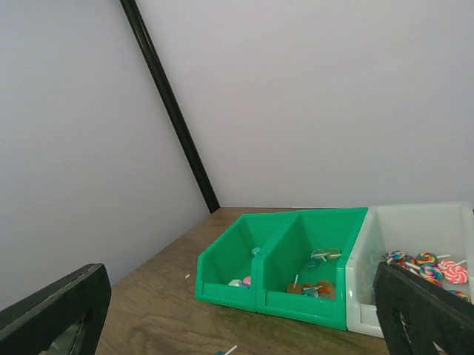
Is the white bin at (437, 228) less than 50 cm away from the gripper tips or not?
yes

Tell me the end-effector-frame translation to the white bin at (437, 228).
26.4 cm right, 15.2 cm down, 24.8 cm forward

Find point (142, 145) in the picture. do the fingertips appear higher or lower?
lower

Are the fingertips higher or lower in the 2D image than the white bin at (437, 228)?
lower

